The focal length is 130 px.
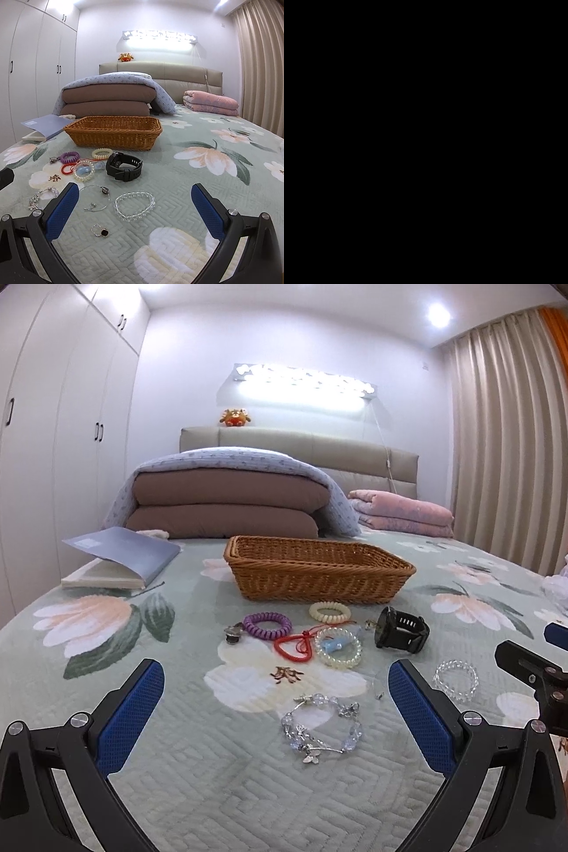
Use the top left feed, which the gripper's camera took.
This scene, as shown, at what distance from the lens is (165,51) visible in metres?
1.74

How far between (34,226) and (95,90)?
0.85 m

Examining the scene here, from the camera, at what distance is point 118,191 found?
0.705 ft

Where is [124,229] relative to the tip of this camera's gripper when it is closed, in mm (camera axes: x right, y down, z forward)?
(-17, 74, 18)

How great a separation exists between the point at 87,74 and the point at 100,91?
1.51 m

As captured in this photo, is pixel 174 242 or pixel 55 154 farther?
pixel 55 154

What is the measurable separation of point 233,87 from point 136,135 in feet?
7.83

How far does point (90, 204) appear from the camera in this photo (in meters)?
0.18

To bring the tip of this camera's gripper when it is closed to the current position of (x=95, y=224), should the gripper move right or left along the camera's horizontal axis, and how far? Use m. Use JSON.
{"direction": "left", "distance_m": 0.058}

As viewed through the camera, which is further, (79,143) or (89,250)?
(79,143)

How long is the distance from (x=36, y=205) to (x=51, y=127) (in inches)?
17.72

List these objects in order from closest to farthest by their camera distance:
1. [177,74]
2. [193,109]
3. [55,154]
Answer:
[55,154]
[193,109]
[177,74]

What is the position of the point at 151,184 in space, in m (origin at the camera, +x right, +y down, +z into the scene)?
(0.017, 0.077, 0.236)

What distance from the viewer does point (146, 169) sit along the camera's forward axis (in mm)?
284

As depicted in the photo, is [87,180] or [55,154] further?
[55,154]

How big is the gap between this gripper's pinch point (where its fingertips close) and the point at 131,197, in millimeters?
91

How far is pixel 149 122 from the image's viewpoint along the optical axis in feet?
1.61

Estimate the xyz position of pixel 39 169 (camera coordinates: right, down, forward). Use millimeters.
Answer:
(-249, 65, 251)

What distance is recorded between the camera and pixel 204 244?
117 mm

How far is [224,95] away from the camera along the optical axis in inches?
73.99

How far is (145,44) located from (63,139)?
6.603 feet

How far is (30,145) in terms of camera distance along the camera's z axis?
38.5cm

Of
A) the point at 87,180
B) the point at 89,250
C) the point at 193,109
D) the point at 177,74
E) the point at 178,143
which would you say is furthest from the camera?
the point at 177,74

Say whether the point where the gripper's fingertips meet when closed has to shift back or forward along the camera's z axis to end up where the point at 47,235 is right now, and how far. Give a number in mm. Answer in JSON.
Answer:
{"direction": "back", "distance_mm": 81}

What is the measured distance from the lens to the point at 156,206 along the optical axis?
0.615 feet

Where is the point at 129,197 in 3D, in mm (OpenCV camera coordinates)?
(-20, 90, 202)

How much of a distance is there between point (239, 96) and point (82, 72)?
9.101ft
